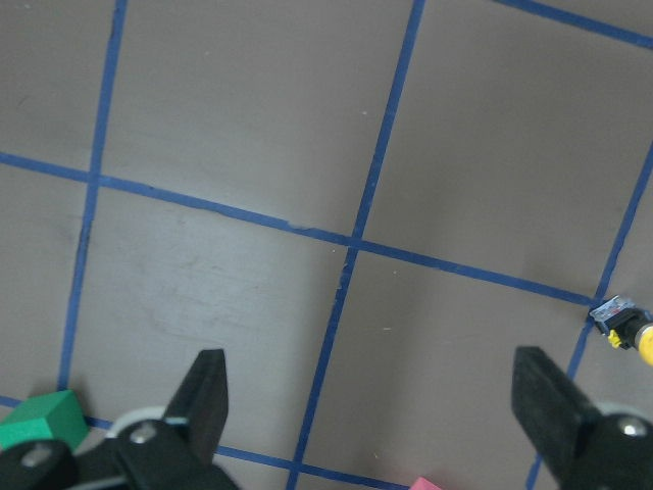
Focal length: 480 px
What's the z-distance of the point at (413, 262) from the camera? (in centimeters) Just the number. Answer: 44.4
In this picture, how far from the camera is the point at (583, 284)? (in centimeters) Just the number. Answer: 45.2
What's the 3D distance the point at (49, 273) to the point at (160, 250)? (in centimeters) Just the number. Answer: 10.6
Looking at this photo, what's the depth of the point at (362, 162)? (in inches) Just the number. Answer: 16.7
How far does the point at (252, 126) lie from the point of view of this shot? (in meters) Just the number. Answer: 0.417
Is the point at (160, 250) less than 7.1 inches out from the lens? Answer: No
